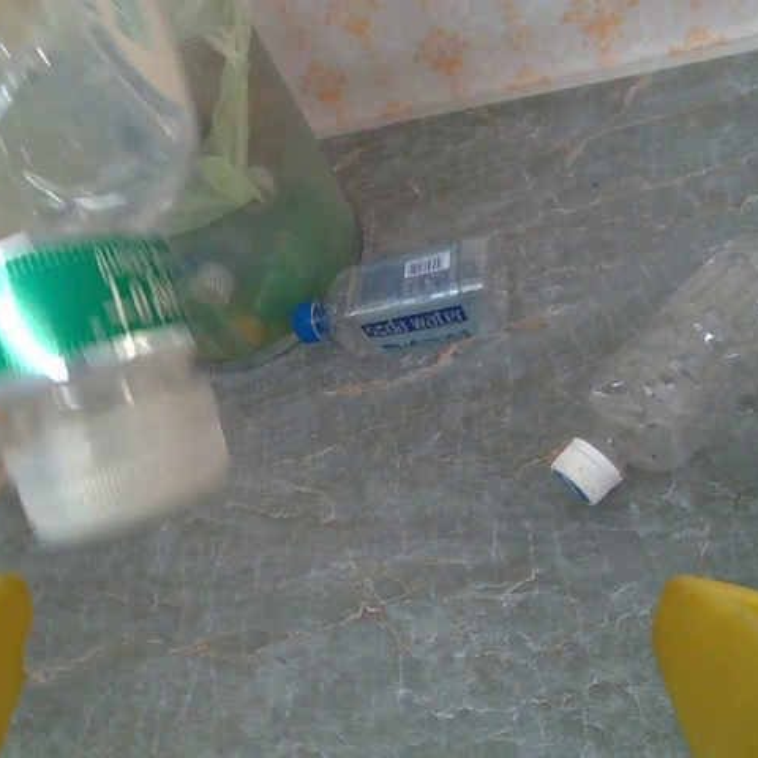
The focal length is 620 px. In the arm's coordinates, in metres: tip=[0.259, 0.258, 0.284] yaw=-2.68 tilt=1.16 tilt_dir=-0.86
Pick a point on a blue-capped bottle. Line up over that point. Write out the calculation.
Blue-capped bottle: at (425, 299)
Spot straight below the gripper: (629, 755)
Gap right in the image ≈ -0.051 m
Gap up in the image ≈ 0.257 m
Image right, in the arm's axes = (cos(yaw), sin(yaw)) = (cos(-2.68), sin(-2.68)) = (-0.895, -0.445)
Image up, in the arm's axes = (-sin(yaw), cos(yaw)) = (0.445, -0.895)
Move = gap right · image right + gap up · image up = -0.051 · (-0.895, -0.445) + 0.257 · (0.445, -0.895) = (0.160, -0.207) m
Goal = tip + move = (0.259, 0.258) + (0.160, -0.207) = (0.419, 0.051) m
Distance to move = √(0.160² + (-0.207)²) = 0.262 m
Lined up before the move (within 0.02 m)? 0.262 ≥ 0.02, so no
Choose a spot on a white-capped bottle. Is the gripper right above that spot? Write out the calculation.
White-capped bottle: at (671, 387)
Spot straight below the gripper: (629, 755)
Gap right in the image ≈ 0.068 m
Gap up in the image ≈ 0.146 m
Image right, in the arm's axes = (cos(yaw), sin(yaw)) = (cos(-2.68), sin(-2.68)) = (-0.895, -0.445)
Image up, in the arm's axes = (-sin(yaw), cos(yaw)) = (0.445, -0.895)
Move = gap right · image right + gap up · image up = 0.068 · (-0.895, -0.445) + 0.146 · (0.445, -0.895) = (0.004, -0.161) m
Goal = tip + move = (0.259, 0.258) + (0.004, -0.161) = (0.263, 0.097) m
Distance to move = √(0.004² + (-0.161)²) = 0.161 m
Lined up (within 0.02 m)? 0.161 ≥ 0.02, so no
